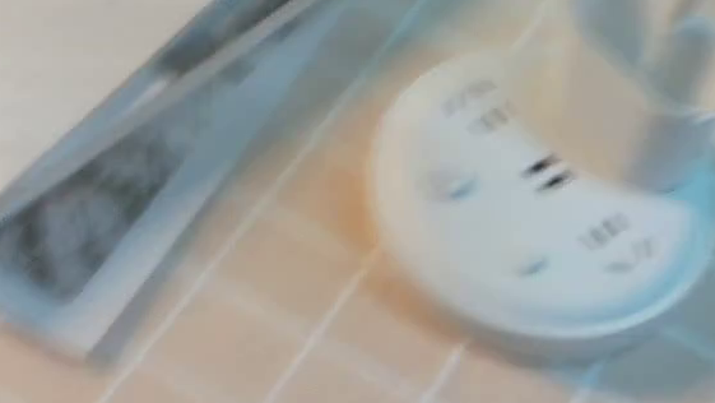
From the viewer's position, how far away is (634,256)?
41.9 centimetres

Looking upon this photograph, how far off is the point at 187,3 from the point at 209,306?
118 mm

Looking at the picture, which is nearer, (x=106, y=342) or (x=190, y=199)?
(x=106, y=342)

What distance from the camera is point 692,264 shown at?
1.389ft

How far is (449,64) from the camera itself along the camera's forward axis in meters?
0.464

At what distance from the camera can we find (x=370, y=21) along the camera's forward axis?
19.98 inches

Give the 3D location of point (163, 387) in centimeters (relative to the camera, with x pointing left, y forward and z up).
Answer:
(6.8, 41.9, -6.6)

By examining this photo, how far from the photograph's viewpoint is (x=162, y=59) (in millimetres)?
448

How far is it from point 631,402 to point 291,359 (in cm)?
12.8

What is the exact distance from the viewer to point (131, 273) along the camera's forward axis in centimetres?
44.0

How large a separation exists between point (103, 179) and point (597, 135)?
0.189 m

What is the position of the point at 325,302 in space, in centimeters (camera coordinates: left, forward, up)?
(1.2, 43.8, -3.8)

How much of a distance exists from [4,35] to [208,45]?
0.237 feet

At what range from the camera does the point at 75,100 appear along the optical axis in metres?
0.434

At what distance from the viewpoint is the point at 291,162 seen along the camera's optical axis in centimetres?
46.8

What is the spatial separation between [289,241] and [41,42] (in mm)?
116

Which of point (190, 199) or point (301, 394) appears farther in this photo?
point (190, 199)

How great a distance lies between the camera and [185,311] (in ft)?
1.423

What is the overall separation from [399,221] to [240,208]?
0.068 meters

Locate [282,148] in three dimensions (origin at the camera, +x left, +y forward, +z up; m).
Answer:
(0.030, 0.472, 0.021)
